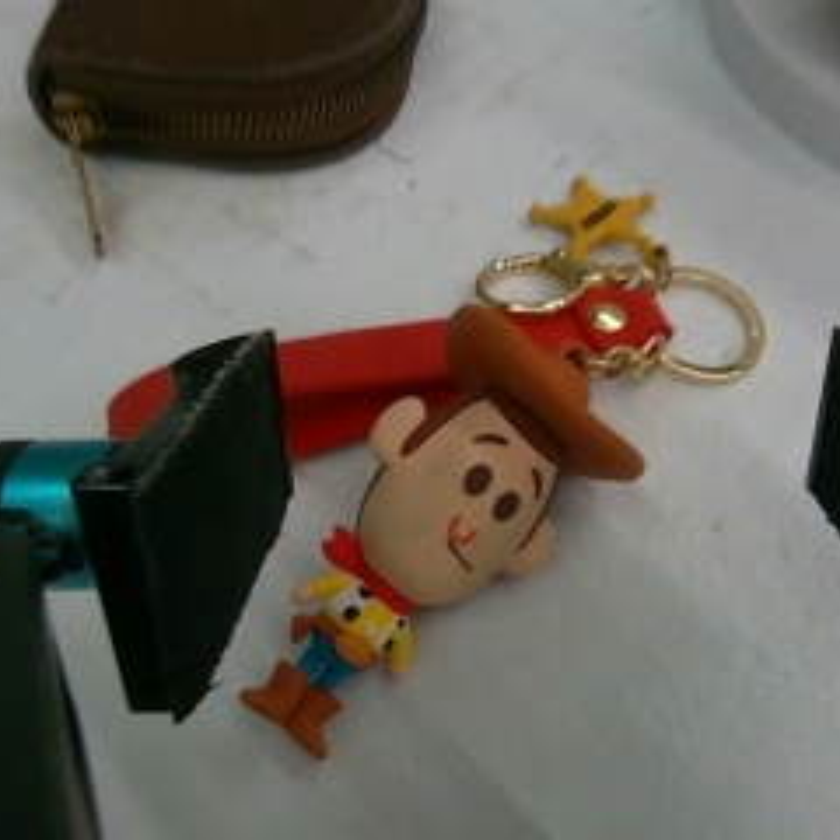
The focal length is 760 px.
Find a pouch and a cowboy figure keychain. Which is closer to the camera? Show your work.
Pouch: pixel (260, 82), depth ≈ 16.5 cm
Cowboy figure keychain: pixel (460, 390), depth ≈ 13.2 cm
Comparison: 13.2 < 16.5
Closer: cowboy figure keychain
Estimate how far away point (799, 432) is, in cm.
15.2
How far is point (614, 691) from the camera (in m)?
0.12
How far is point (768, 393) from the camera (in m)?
0.16
